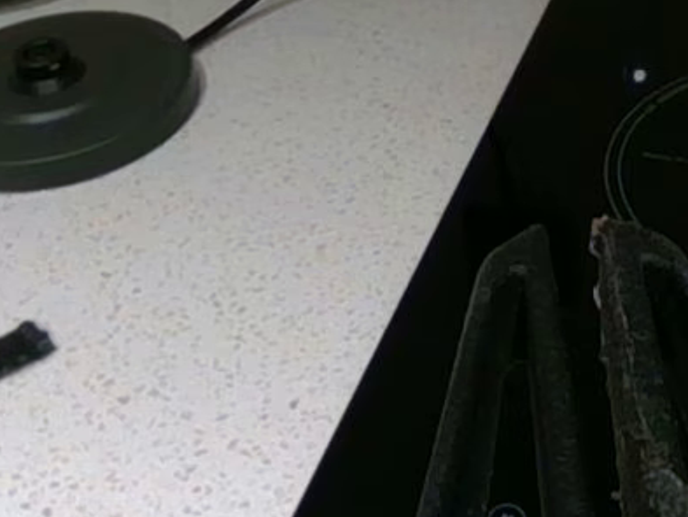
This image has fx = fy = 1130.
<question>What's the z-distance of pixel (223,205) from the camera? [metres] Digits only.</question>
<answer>0.523</answer>
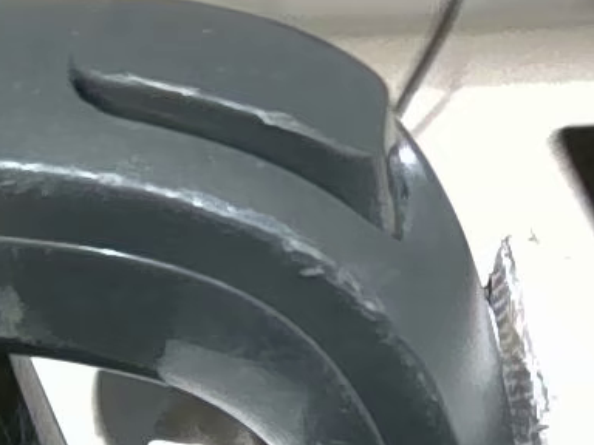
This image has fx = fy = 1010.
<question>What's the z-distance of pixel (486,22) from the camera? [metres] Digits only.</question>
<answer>0.689</answer>
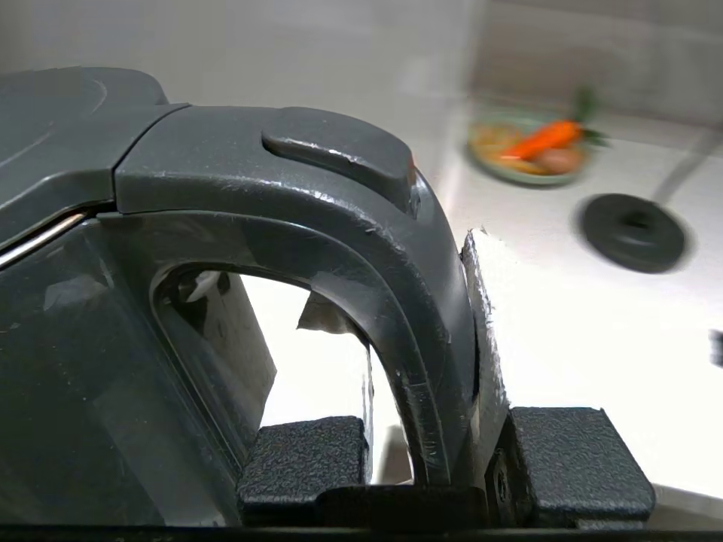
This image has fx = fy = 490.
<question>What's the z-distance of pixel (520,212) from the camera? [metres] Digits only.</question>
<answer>0.656</answer>
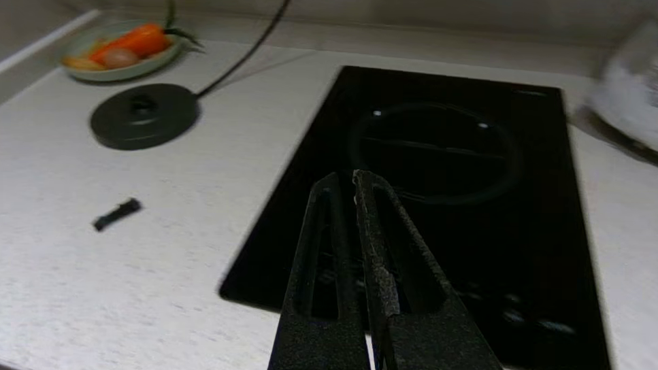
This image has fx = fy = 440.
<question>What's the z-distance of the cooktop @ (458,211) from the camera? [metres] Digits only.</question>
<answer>0.439</answer>
